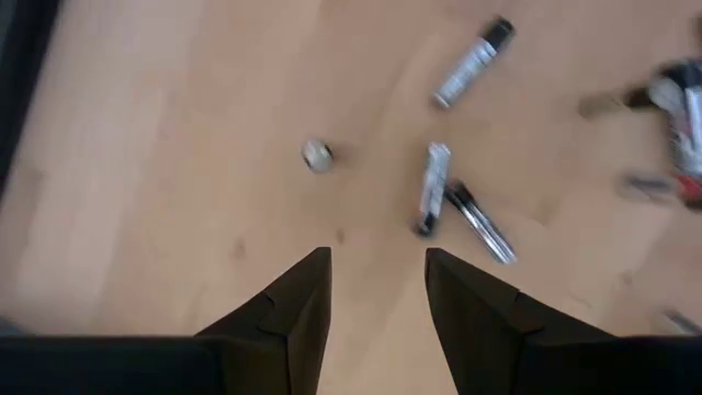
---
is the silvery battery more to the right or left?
Right

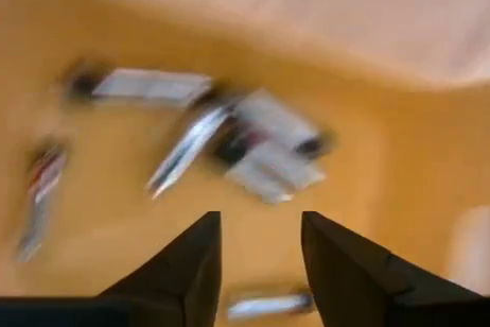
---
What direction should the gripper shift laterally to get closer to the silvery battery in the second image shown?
Left

